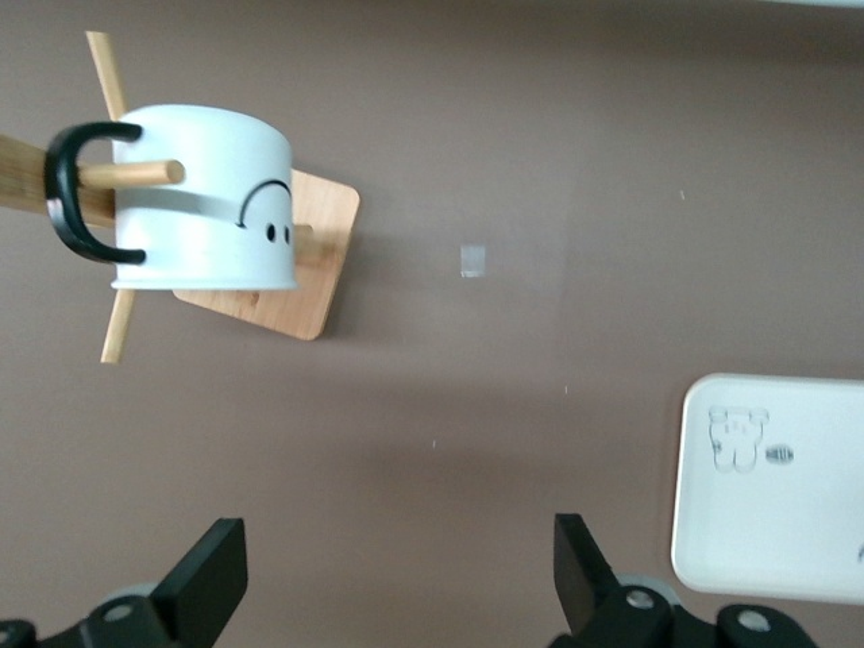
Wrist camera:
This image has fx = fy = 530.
In the picture, if the cup located at (213, 230) slid a little to the right, would the sideways gap between the cup located at (213, 230) and the black handle located at (61, 158) widen? Answer in JSON.

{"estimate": "yes"}

If the arm slides the black handle located at (61, 158) to the right in the image, does that move it toward or away from the cup located at (213, 230)? Answer in JSON.

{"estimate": "toward"}

